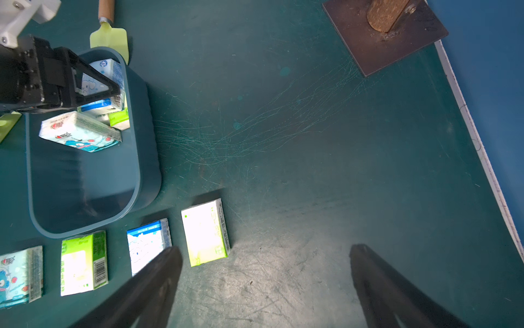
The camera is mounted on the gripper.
> Would you say the green packet at (84, 258) is less than 31 in from the gripper's fingertips?
yes
